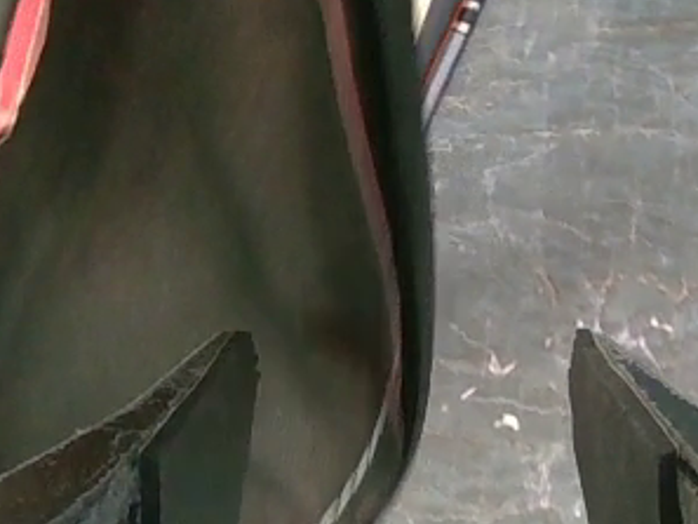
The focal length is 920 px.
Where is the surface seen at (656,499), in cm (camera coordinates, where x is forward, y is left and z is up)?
(9.5, -3.2, -2.5)

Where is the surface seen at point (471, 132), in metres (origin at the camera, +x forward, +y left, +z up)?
(0.427, -0.058, 0.061)

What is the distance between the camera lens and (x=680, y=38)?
0.383 metres

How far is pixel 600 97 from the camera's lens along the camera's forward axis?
397 millimetres

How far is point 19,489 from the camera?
0.090 metres

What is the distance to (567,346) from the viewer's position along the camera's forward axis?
0.386 m

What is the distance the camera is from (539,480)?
0.382 metres

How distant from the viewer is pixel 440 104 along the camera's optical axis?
17.26 inches

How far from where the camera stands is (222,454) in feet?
0.413

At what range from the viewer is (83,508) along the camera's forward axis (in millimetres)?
84

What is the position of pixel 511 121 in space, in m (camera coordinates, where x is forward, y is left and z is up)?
(0.418, -0.075, 0.065)

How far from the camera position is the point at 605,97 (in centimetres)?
39.6
